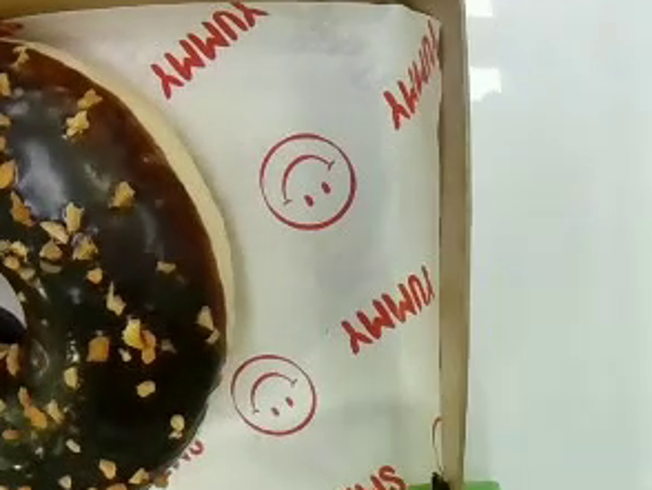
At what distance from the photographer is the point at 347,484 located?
16.4cm

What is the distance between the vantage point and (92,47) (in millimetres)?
146

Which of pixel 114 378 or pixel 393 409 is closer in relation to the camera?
pixel 114 378

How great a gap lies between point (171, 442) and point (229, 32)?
74 mm

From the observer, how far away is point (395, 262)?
0.496 ft

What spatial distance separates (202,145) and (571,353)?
8.1 centimetres

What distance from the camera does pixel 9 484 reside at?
13.5cm

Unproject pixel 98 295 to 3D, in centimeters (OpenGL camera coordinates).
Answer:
(-3.5, -0.8, -12.1)

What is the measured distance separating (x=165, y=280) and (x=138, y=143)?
22mm

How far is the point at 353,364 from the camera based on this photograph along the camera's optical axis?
0.16 meters

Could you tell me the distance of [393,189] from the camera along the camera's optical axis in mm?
148

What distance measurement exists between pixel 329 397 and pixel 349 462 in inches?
0.59

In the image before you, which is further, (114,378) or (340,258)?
(340,258)

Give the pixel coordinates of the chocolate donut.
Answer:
[7,276]

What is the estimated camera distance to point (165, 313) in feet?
0.41

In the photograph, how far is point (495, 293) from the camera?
0.15 metres

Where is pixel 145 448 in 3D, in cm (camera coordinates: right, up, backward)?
(-3.1, -3.4, -13.1)
